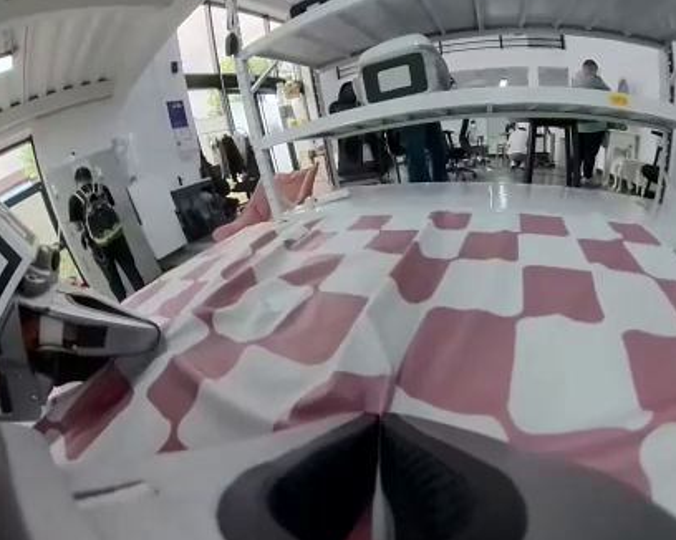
Relative to the point at (570, 168), the point at (199, 111) is further back by 8 ft.
Comparing the point at (241, 206) with the point at (343, 154), the nearer to the camera is the point at (343, 154).
Measured from the camera, the point at (282, 217) is 4 ft away.
The point at (282, 217) and the point at (199, 111) sit about 14 ft from each other.
The segment joining the point at (241, 206) and the point at (209, 138) has a length of 4 ft.
The straight-line distance between the point at (570, 168) and the point at (343, 154) is 7 ft.
From where the picture was taken, the point at (189, 143) is about 12 ft away.
